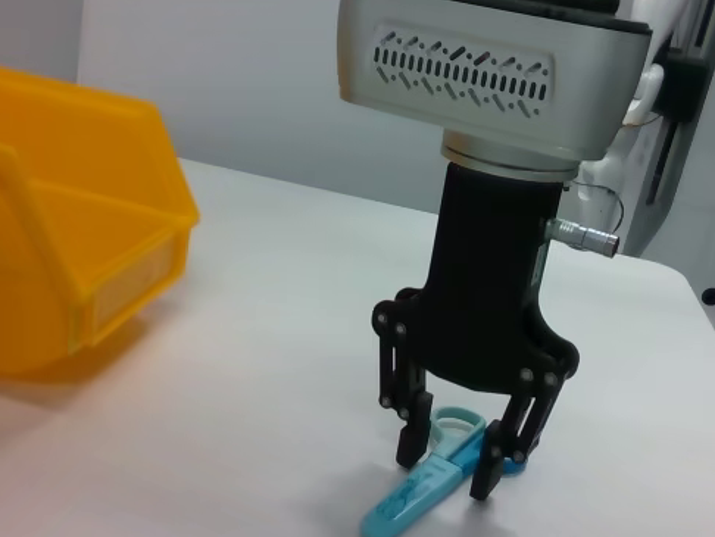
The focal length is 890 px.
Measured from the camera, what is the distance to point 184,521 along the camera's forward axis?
368 millimetres

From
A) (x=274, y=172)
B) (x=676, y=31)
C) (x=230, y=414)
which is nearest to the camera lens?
(x=230, y=414)

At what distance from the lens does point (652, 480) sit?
1.520 feet

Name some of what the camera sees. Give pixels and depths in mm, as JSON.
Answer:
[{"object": "scissors", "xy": [418, 498], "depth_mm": 397}]

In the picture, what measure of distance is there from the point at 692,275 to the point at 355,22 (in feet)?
6.429

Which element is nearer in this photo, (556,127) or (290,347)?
(556,127)

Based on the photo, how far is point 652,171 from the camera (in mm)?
2001

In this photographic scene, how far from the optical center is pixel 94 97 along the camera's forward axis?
50.9cm

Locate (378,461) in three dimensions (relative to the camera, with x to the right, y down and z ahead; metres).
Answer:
(0.010, 0.092, 0.433)

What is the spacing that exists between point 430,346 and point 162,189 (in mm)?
224

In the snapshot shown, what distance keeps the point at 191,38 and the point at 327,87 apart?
14.2 cm

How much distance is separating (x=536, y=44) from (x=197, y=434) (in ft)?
0.805

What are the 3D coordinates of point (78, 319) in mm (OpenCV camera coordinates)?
(-128, 24, 414)

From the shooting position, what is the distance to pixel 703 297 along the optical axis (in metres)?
2.121

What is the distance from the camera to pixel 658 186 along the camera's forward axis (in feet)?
6.609

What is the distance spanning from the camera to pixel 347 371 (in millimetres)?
513

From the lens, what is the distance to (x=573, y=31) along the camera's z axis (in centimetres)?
28.0

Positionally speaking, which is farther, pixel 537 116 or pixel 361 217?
pixel 361 217
